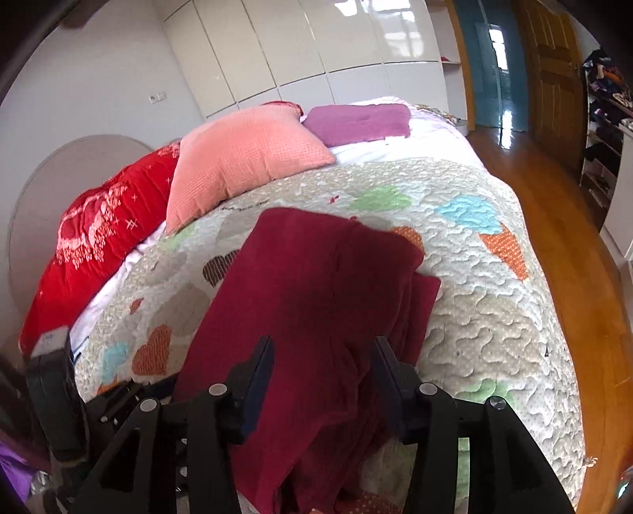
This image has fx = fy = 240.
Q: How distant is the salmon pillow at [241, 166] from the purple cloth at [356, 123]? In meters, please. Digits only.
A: 0.364
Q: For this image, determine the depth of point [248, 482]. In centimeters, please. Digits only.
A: 11.8
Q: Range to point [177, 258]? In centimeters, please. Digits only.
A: 42.8
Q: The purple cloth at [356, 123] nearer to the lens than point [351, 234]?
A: No.
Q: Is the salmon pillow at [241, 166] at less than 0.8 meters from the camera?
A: Yes.
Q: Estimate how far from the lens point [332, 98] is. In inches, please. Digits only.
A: 57.6
